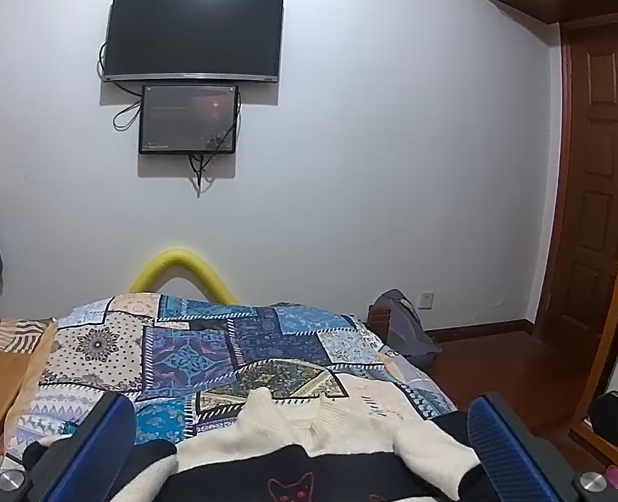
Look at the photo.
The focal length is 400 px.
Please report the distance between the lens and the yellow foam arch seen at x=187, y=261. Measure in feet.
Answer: I'd estimate 5.5ft.
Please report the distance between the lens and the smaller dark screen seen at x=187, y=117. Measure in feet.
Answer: I'd estimate 4.9ft.
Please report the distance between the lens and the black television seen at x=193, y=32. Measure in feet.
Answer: I'd estimate 4.7ft.
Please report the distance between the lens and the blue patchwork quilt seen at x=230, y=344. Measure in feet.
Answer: I'd estimate 2.9ft.
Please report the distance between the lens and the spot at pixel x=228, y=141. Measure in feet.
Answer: I'd estimate 5.1ft.
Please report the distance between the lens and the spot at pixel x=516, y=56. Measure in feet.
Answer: I'd estimate 6.4ft.
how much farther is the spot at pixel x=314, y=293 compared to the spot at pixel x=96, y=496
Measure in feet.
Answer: My estimate is 6.0ft.
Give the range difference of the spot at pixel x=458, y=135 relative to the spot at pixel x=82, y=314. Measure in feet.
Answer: That's about 3.6ft.
